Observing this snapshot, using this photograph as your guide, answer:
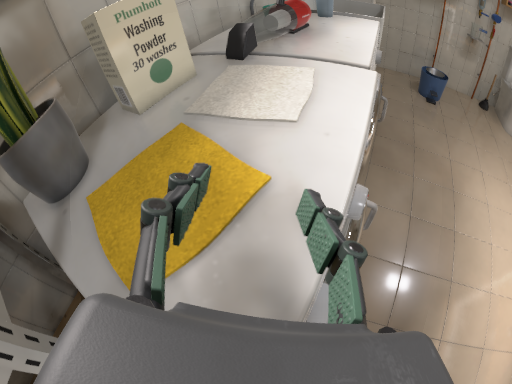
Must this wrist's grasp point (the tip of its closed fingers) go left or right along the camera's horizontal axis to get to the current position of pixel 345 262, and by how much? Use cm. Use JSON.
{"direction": "right", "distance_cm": 4.5}

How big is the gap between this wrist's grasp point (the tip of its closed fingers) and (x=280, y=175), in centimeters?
11.1

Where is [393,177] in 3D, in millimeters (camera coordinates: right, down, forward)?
(831, -88, 1267)

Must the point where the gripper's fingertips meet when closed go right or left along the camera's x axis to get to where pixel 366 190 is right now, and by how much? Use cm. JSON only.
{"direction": "right", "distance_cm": 15.3}

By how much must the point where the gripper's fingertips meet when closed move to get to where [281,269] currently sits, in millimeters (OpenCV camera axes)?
(24, 64, 36)

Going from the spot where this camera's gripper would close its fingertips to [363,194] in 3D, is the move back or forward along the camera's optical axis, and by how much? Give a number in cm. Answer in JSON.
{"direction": "forward", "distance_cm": 12.8}

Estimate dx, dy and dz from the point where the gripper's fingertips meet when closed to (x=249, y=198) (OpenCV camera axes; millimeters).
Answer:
(-7, 0, 85)

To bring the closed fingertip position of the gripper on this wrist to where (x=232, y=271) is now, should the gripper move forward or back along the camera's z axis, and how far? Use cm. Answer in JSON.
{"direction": "forward", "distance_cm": 4.1}

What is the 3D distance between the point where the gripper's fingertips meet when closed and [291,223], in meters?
0.08

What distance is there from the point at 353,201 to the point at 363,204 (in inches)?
0.57

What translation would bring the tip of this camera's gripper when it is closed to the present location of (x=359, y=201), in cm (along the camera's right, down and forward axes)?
(13.9, 0.6, 12.6)

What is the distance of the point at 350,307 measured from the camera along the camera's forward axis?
7.9 cm

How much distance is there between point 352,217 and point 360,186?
0.04 metres

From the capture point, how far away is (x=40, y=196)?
0.926 feet

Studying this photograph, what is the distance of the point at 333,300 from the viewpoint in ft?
0.34

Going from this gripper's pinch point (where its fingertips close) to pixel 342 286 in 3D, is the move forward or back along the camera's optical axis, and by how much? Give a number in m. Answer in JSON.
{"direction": "back", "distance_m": 0.073}

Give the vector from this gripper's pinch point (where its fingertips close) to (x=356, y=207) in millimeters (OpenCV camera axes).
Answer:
(135, 14, 128)

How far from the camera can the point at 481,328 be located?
2.097 ft

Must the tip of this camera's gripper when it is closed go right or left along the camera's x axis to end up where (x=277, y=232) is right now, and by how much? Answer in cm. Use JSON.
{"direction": "right", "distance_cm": 2.2}

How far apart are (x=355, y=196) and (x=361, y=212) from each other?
0.077 ft
